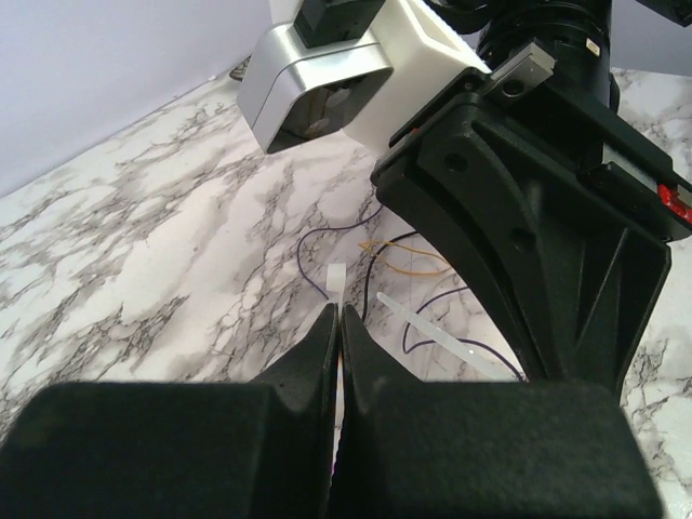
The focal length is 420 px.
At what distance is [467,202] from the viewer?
140mm

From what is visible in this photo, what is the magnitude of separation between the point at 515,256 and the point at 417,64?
70 mm

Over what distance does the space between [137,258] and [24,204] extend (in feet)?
0.661

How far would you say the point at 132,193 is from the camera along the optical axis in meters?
0.468

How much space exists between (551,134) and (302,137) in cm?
8.7

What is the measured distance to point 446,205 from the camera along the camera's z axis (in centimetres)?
15.1

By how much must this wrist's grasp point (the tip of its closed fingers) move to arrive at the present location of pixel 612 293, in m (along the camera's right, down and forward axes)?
(0.106, -0.006, 0.007)

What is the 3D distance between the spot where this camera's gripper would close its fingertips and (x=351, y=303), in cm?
18.1

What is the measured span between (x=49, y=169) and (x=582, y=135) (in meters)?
0.604

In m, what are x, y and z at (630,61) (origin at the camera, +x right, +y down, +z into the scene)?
(0.400, -0.280, 0.587)

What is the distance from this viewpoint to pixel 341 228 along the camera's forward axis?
0.388m

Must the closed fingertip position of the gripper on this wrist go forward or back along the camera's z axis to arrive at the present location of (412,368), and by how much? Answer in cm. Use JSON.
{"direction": "forward", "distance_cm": 13.7}

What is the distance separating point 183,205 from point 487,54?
35.3cm

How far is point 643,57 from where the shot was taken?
574 millimetres

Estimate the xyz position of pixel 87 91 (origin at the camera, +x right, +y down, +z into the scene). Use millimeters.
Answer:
(-350, -229, 566)

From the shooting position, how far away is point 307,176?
452 millimetres

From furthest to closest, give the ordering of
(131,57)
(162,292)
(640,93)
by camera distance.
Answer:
1. (131,57)
2. (640,93)
3. (162,292)

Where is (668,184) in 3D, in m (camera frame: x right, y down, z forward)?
(0.114, -0.027, 0.147)

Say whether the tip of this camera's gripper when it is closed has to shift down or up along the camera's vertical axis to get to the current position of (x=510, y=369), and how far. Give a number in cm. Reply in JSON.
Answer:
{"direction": "down", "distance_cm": 5.4}

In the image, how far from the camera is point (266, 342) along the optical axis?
314mm

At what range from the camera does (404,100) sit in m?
0.150

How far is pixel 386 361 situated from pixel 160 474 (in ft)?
0.223

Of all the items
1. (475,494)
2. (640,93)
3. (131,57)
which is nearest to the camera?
(475,494)

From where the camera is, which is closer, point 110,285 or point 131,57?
point 110,285

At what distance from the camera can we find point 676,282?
1.014 feet

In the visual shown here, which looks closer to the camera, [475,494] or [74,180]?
[475,494]

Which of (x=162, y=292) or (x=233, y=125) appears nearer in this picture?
(x=162, y=292)
